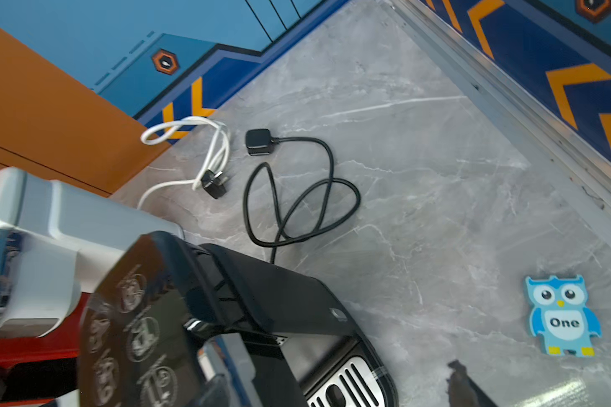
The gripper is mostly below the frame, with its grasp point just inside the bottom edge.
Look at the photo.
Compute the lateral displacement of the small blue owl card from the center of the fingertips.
215 millimetres right.

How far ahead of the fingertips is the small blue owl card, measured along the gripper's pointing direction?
148 millimetres from the fingertips.

